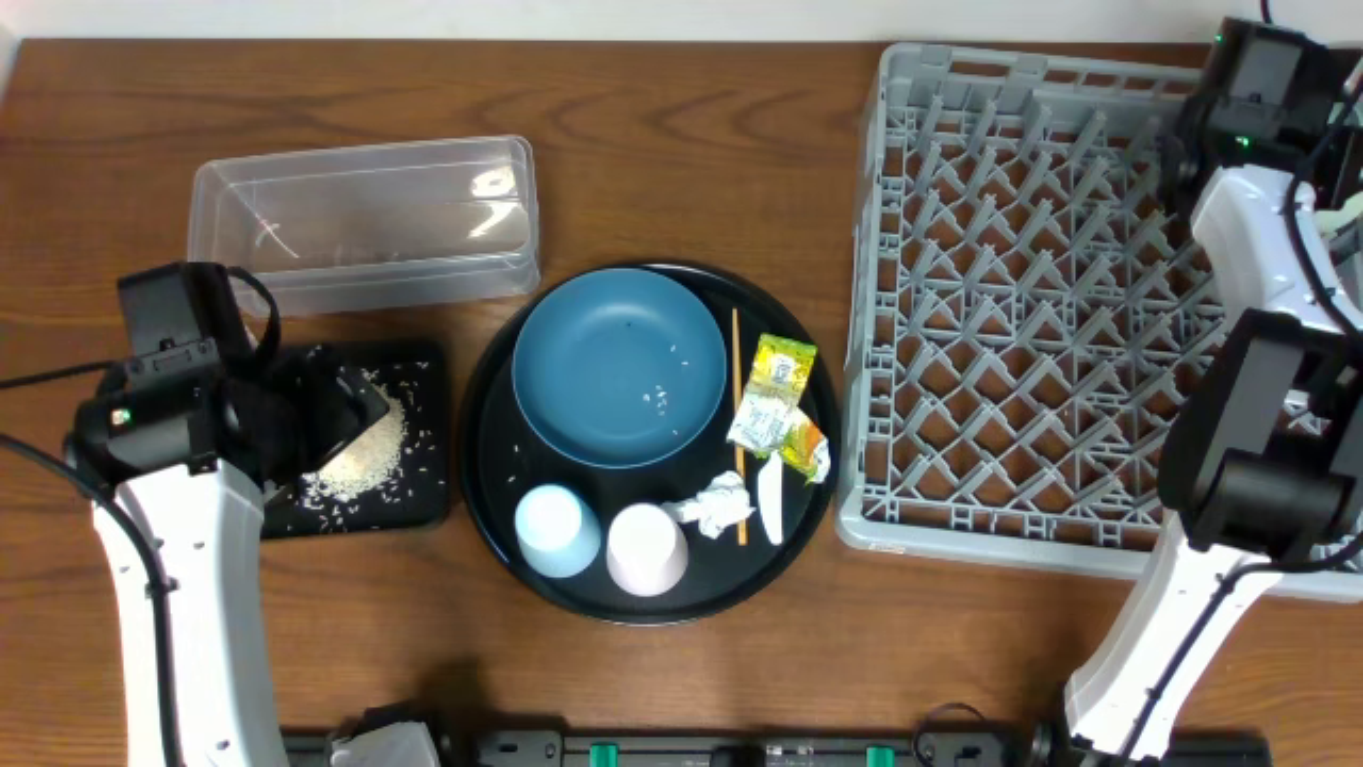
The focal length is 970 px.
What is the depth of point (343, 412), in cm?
66.0
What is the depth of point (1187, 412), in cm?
58.0
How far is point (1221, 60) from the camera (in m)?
0.725
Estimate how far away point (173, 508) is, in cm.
45.5
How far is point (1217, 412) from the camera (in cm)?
53.9
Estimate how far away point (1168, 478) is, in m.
0.585
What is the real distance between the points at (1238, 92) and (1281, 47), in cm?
3.8
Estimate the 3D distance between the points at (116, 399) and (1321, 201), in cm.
84.8
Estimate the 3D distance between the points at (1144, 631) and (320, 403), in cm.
56.0
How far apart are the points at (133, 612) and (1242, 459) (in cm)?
57.1
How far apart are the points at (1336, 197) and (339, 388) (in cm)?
76.5
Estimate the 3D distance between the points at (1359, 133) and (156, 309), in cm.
84.6
